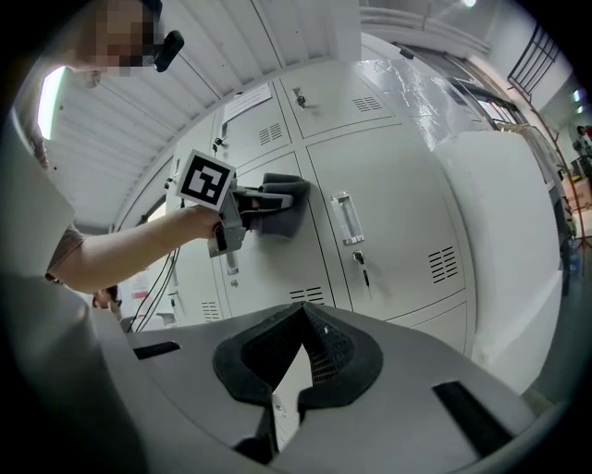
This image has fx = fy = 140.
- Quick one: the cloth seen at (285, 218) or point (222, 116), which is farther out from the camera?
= point (222, 116)
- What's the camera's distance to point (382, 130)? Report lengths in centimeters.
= 26.4
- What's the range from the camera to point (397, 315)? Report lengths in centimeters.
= 21.3
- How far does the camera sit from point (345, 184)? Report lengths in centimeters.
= 27.3
